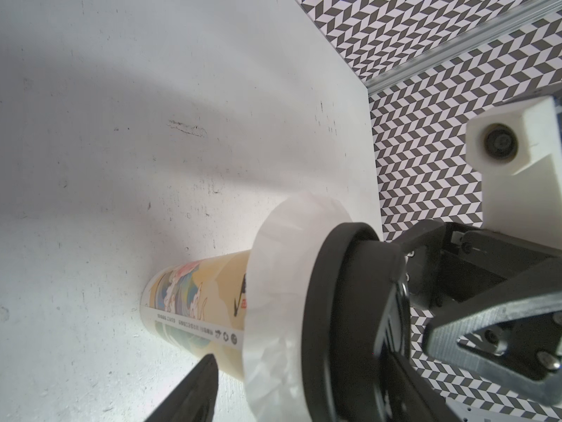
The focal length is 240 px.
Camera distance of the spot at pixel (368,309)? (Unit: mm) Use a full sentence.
Along the camera's viewing axis, the spot at pixel (368,309) is 85 mm out.
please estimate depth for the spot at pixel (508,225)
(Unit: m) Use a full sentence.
The estimated depth of the spot at pixel (508,225) from the camera is 0.15 m.
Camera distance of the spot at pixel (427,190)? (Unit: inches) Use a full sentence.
The distance between the lens and the spot at pixel (427,190) is 28 in.
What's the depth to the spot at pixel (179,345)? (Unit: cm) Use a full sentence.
The z-distance from the camera to the spot at pixel (179,345) is 15 cm.
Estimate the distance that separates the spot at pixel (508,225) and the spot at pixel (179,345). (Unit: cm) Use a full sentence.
The distance of the spot at pixel (508,225) from the spot at pixel (179,345) is about 22 cm.
